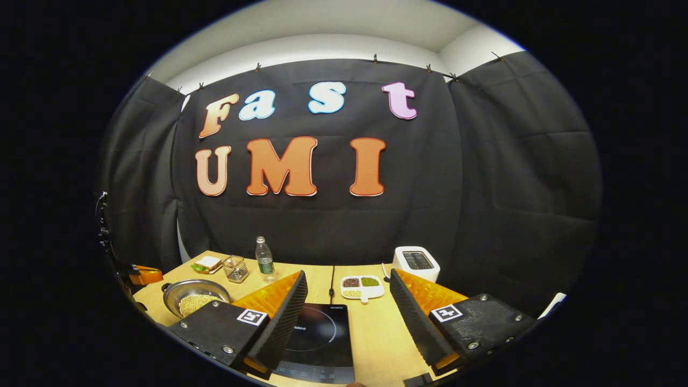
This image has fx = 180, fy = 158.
Prompt: what is distance of the spot at pixel (366, 198) to the camera
Report lengths in centimeters. Just the number.
Response: 78.7

Prompt: what is distance of the spot at pixel (250, 155) to the camera
Report lengths in centimeters. Just the number.
Response: 74.8

Prompt: what is distance of the spot at pixel (267, 186) to the camera
Report lengths in centimeters. Just the number.
Response: 77.4

Prompt: what is distance of the spot at pixel (388, 179) to the camera
Report lengths in centimeters. Just the number.
Response: 78.0

